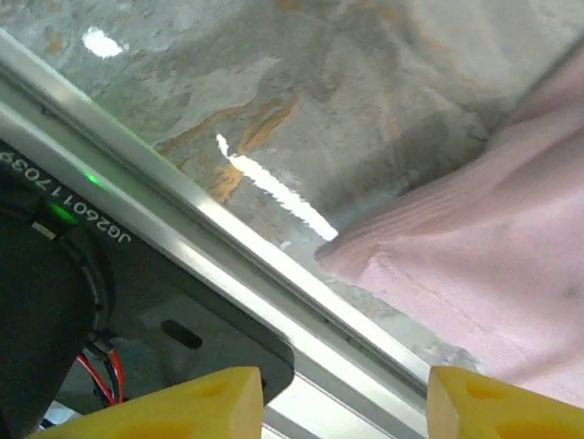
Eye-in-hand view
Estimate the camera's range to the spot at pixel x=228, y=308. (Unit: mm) 180 mm
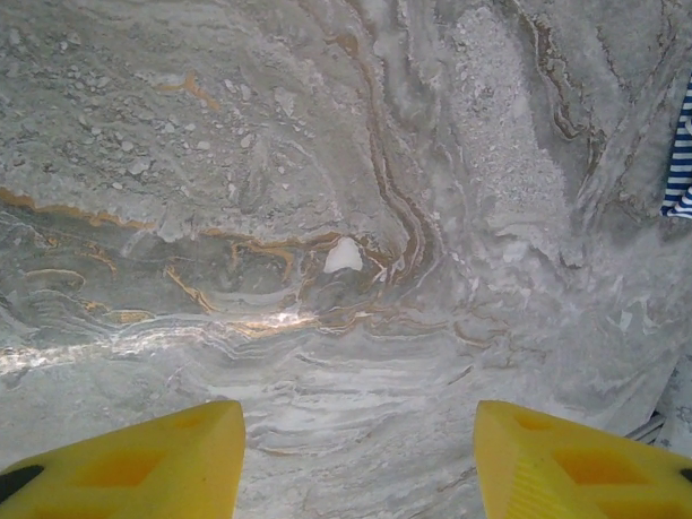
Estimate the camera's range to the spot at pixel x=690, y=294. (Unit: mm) 514 mm
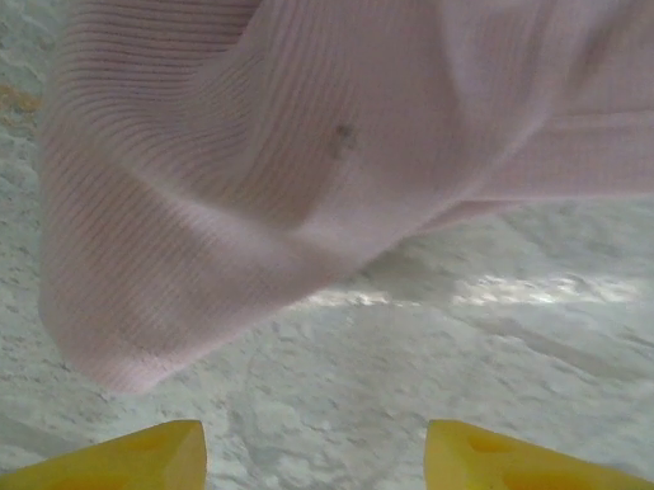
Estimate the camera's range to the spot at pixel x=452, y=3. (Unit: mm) 94 mm
